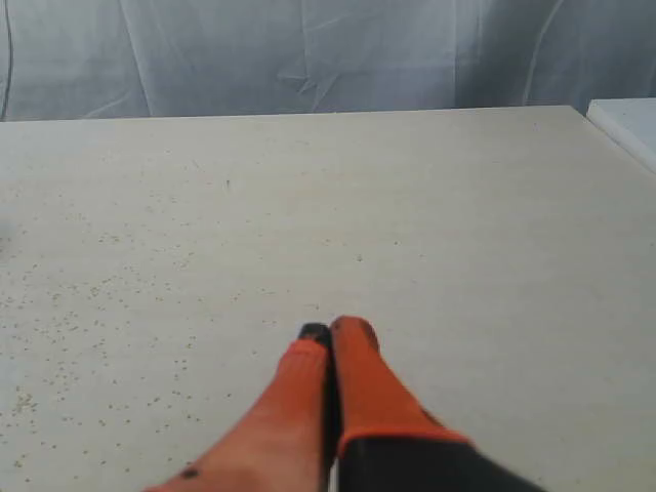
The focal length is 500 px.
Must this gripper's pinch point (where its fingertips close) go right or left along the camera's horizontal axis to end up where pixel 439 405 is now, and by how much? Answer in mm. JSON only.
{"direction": "right", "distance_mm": 66}

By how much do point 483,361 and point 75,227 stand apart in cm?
36.6

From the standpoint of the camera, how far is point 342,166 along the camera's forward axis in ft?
1.81

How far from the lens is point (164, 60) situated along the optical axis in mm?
740

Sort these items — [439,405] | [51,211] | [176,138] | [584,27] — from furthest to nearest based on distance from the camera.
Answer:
1. [584,27]
2. [176,138]
3. [51,211]
4. [439,405]

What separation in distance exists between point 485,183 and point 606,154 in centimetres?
16.0

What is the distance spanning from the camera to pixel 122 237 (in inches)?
17.67

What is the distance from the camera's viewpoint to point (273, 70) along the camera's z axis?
0.75 m

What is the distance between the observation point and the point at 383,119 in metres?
0.65

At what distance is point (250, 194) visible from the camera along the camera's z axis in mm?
506

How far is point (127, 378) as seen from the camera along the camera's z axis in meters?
0.32

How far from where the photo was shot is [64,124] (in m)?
0.65

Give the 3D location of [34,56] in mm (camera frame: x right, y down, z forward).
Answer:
(-422, -243, 737)

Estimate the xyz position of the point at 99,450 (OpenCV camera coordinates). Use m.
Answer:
(-0.126, 0.126, 0.285)

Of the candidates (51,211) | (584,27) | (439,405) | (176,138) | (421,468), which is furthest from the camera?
(584,27)

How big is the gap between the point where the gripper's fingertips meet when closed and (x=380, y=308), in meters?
0.26

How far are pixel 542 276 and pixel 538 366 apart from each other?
3.68 inches

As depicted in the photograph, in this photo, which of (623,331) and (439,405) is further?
(623,331)

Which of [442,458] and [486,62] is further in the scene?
[486,62]

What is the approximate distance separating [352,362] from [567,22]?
79.0cm

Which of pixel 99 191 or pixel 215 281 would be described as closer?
pixel 215 281

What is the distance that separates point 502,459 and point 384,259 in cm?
17.8

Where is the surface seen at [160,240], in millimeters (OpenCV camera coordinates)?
(-145, 13, 444)

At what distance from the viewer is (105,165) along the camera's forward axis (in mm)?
558

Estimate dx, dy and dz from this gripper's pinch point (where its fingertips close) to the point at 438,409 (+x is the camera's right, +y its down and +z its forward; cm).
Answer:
(6.5, 7.7, 18.4)

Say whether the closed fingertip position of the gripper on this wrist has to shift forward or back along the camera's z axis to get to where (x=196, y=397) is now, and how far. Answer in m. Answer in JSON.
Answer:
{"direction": "forward", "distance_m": 0.192}

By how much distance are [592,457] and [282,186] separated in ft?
1.15
